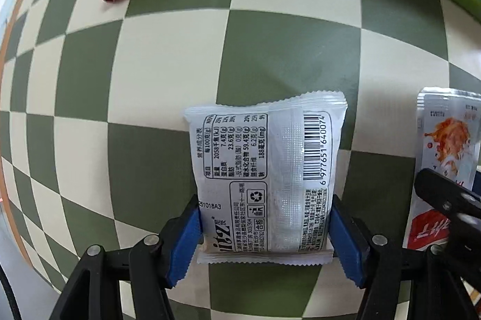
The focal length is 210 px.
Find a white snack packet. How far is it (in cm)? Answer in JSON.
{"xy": [266, 169], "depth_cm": 9.4}
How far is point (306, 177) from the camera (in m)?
0.10
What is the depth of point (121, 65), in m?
0.10
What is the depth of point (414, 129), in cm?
10.5
